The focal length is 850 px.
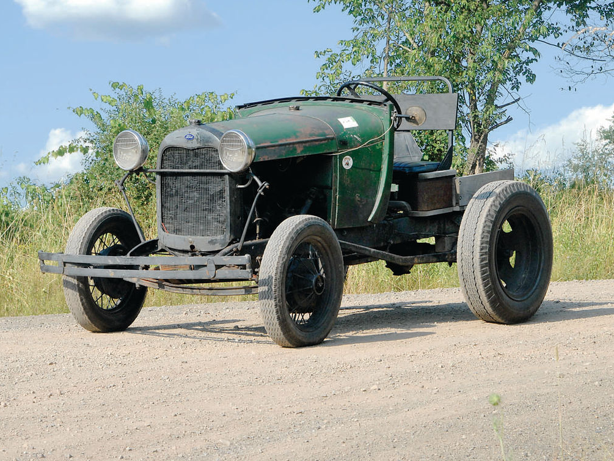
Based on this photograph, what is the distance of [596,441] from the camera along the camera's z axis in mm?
3720

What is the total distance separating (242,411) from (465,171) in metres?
14.1

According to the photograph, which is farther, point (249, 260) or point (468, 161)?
point (468, 161)

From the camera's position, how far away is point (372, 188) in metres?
6.89

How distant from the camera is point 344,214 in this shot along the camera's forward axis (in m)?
6.70

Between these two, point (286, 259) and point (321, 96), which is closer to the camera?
point (286, 259)

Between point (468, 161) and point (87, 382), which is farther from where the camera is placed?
point (468, 161)

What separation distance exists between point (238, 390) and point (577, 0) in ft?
59.7

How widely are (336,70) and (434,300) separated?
10.9 m

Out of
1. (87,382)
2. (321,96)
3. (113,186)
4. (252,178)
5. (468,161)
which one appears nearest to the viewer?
(87,382)

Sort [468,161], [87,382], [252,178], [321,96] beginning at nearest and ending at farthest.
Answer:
[87,382] < [252,178] < [321,96] < [468,161]

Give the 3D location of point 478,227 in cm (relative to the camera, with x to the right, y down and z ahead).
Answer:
(137, -2, 682)

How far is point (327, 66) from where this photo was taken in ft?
63.0

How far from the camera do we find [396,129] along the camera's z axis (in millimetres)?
7086

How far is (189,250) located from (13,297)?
160 inches

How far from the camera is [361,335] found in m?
6.56

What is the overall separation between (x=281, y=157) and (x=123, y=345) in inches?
70.8

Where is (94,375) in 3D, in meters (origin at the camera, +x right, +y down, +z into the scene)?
(-1.29, 0.88, 5.12)

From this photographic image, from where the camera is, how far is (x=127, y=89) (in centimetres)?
1616

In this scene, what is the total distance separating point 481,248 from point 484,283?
28 cm

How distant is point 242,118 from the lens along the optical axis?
7056 millimetres

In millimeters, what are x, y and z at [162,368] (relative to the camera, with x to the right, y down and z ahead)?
(-903, 863, 5273)

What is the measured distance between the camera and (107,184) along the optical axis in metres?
14.4
